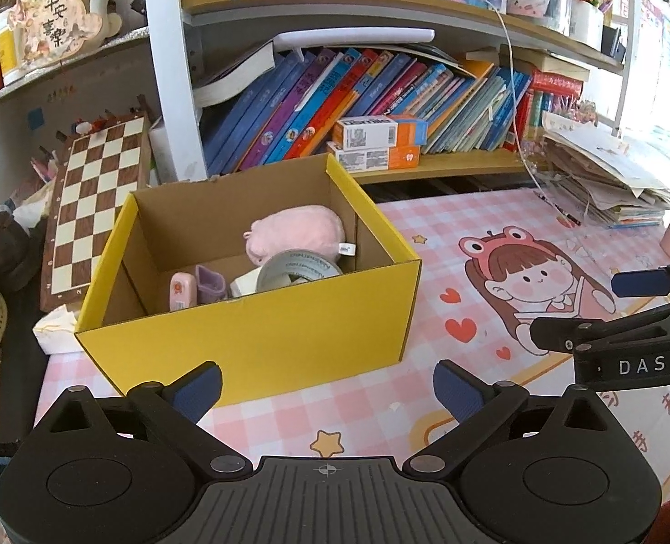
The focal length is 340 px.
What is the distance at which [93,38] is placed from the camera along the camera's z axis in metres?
0.251

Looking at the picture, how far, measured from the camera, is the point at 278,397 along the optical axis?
27.0cm

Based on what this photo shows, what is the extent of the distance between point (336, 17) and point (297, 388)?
65.3cm

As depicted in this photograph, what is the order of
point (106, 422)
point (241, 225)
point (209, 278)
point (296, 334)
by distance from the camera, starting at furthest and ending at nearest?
point (241, 225) → point (209, 278) → point (296, 334) → point (106, 422)

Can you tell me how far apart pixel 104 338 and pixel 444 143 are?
2.001 ft

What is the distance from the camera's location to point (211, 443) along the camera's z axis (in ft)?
0.211

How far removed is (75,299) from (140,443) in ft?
1.148

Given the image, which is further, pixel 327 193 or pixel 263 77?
pixel 263 77

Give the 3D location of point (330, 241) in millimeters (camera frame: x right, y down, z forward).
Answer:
(-4, -31, 346)

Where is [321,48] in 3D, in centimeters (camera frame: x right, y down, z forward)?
(-1.9, -34.4, 44.3)

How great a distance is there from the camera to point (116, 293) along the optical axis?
24.9cm

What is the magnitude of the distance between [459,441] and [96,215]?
43.9 centimetres

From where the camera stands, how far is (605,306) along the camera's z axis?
344mm

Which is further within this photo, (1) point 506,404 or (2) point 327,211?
(2) point 327,211

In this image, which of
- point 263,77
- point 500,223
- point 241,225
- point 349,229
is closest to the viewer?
point 349,229

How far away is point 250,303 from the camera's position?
0.658ft

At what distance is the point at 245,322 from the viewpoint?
0.685ft

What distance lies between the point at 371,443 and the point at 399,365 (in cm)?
8.1

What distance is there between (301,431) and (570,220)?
22.43 inches

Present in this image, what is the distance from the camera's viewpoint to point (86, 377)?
0.272m

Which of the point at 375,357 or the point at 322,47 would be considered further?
the point at 322,47

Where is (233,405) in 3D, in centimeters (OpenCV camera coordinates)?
(-8.5, 11.2, 26.3)

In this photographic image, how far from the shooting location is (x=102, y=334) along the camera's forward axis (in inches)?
7.00
